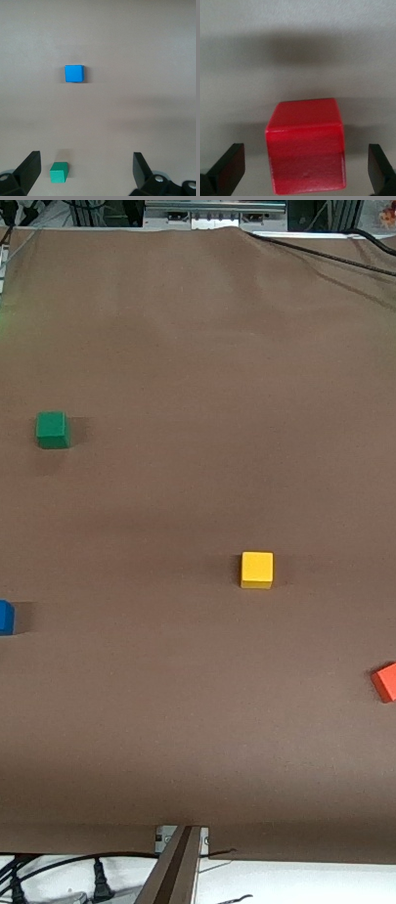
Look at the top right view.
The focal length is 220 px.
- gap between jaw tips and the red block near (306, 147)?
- about 0.024 m
